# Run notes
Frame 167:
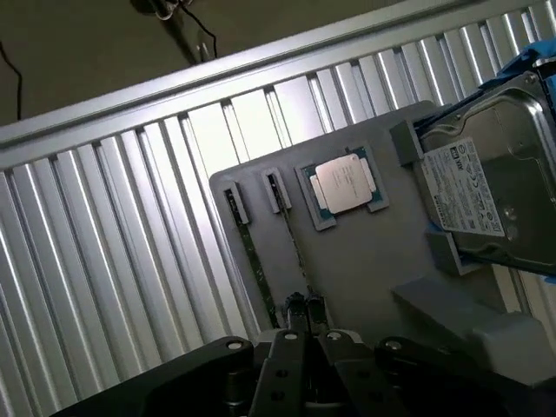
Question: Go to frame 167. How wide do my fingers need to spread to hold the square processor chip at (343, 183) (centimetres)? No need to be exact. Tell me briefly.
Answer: The width across the square processor chip at (343, 183) works out to 4cm.

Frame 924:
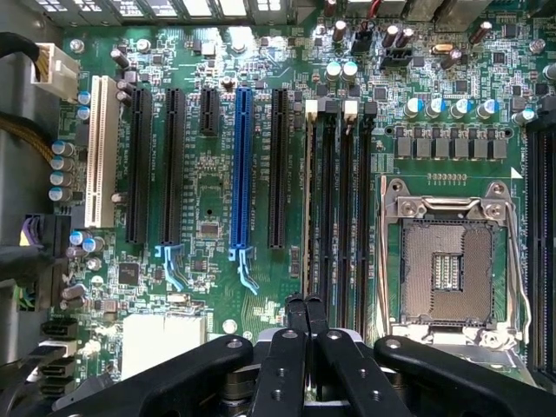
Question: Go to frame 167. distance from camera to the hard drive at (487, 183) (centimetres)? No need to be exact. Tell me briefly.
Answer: From the lens, the hard drive at (487, 183) is about 20cm away.

